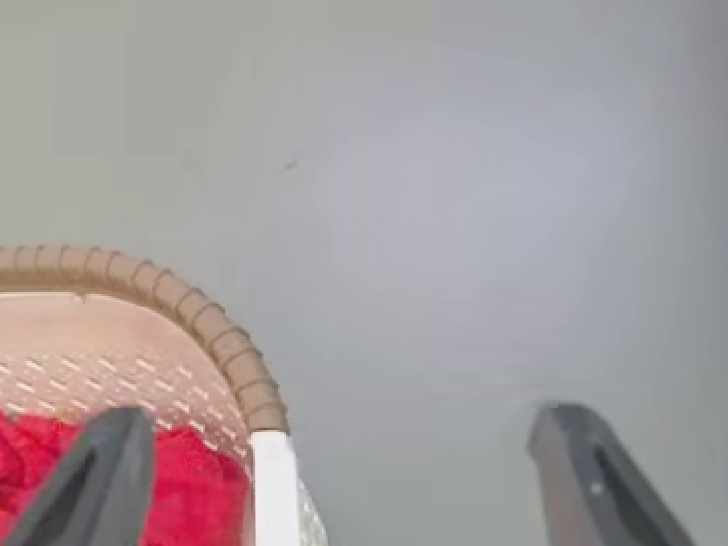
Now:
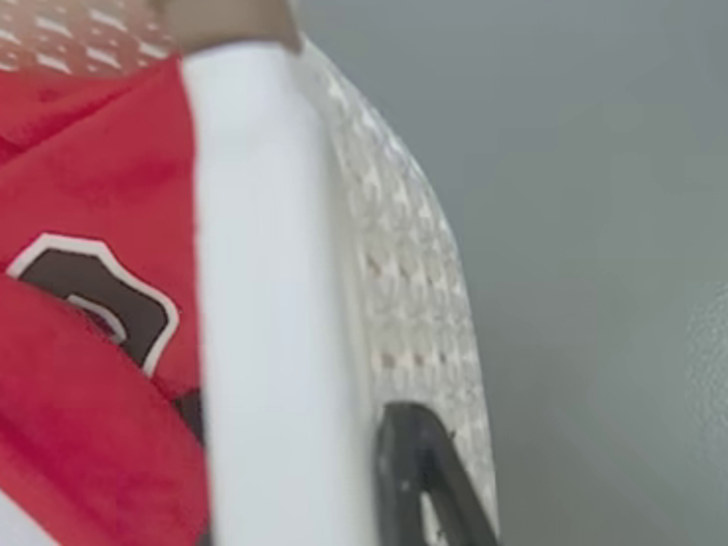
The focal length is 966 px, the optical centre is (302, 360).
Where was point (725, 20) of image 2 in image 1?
[486, 416]
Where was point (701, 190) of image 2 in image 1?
[475, 513]
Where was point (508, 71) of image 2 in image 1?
[362, 437]
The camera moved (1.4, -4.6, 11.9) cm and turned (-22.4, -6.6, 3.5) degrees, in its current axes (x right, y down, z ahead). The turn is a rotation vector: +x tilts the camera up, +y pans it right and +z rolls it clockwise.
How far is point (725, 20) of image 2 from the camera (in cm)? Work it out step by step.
Match in image 1: (486, 416)
Lens distortion: small
With the camera's turn undone = (486, 416) rotated by (22.4, 6.6, -3.5) degrees = (612, 5)
Disparity in x = 612 - 725 = -113 px
Pixels from centre = 612 - 302 = 310 px
Depth = (focal length * move right - pixels from centre * move ahead) / disparity = (966 * 1.4 - 310 * 11.9) / (-113) = (1352.4 - 3689) / (-113) = -2336.6 / (-113) = 20.7 cm
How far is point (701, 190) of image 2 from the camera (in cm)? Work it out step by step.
Match in image 1: (475, 513)
Lens distortion: small
With the camera's turn undone = (475, 513) rotated by (22.4, 6.6, -3.5) degrees = (596, 113)
Disparity in x = 596 - 701 = -105 px
Pixels from centre = 596 - 302 = 294 px
Depth = (focal length * move right - pixels from centre * move ahead) / disparity = (966 * 1.4 - 294 * 11.9) / (-105) = (1352.4 - 3498.6) / (-105) = -2146.2 / (-105) = 20.4 cm
